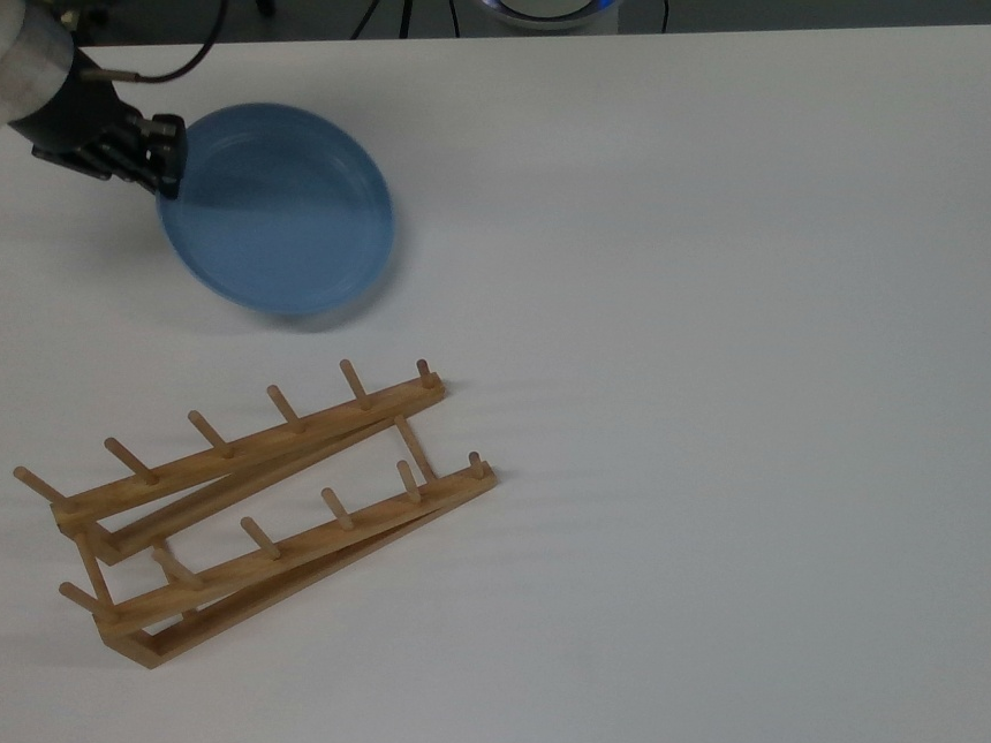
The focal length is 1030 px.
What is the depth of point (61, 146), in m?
0.750
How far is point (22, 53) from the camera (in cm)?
66.8
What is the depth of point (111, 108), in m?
0.756
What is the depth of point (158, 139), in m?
0.798
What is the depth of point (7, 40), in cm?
65.6
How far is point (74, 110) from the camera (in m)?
0.727
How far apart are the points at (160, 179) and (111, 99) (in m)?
0.099
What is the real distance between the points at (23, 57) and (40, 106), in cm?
5.5
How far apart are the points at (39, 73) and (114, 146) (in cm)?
10.4
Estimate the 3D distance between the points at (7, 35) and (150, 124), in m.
0.136
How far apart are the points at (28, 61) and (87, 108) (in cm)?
6.5
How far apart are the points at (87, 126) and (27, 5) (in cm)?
9.6
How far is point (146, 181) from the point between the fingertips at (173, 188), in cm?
3.1
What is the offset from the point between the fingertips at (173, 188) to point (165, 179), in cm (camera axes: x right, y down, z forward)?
0.8, 0.0, -3.3
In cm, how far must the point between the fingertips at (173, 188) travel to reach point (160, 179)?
4.5
